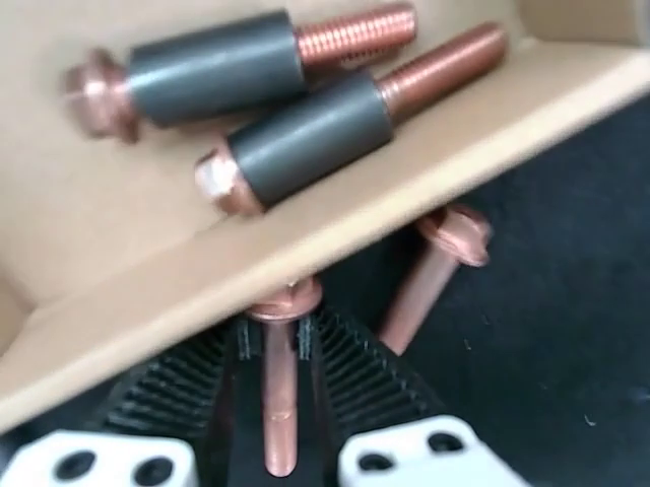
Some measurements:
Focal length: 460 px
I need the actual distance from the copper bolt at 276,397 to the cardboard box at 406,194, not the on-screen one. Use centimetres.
7.3
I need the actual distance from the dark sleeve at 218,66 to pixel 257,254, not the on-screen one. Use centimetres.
4.1
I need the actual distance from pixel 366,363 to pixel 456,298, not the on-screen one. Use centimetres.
4.8
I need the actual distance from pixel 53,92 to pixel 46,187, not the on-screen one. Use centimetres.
2.5
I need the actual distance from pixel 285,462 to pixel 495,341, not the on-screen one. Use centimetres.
7.2
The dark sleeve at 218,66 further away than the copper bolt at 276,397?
no
